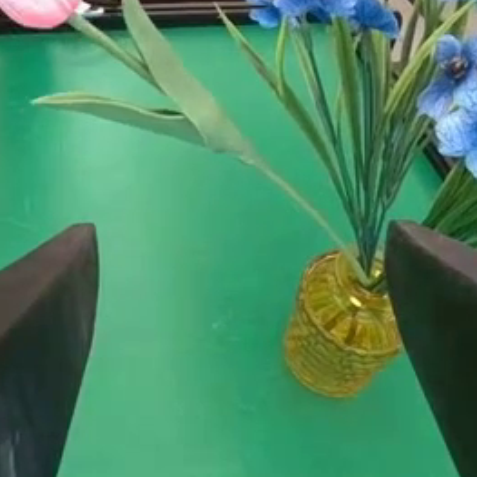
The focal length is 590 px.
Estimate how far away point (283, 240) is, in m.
0.467
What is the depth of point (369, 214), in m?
0.300
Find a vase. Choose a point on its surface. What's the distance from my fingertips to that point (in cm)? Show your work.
Where the fingertips would meet: pixel (237, 256), depth ≈ 10.9 cm
Vase: pixel (341, 336), depth ≈ 32.9 cm
Ahead = object depth - fingertip depth = 32.9 - 10.9 = 22.0 cm
Right of the fingertips ≈ 8.0 cm
Down from the fingertips ≈ 8.2 cm
Total distance = √(ahead² + right² + down²) = √(22.0² + 8.0² + 8.2²) = 24.8 cm
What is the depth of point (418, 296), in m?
0.094
